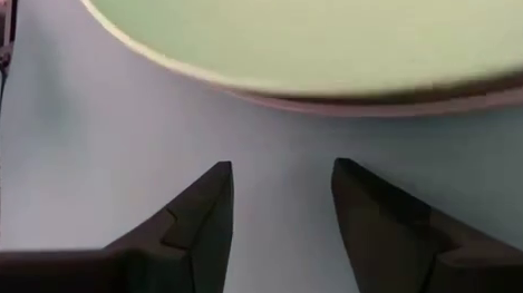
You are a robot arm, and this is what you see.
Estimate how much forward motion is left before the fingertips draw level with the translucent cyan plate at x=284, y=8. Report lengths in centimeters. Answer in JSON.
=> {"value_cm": 2.5}
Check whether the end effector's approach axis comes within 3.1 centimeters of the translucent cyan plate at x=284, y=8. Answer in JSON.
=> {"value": false}
